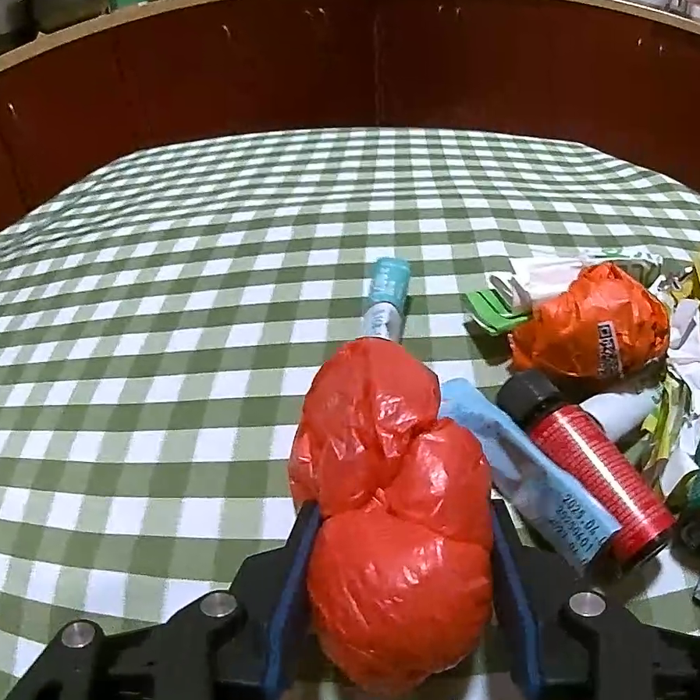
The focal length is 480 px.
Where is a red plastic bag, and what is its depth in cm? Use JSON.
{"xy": [398, 481], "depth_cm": 10.4}
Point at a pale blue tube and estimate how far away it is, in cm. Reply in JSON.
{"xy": [545, 495], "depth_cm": 12.9}
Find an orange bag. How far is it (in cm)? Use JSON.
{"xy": [606, 326], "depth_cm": 15.0}
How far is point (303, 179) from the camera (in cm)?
33.7
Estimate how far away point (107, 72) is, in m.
0.794
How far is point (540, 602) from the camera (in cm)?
8.1
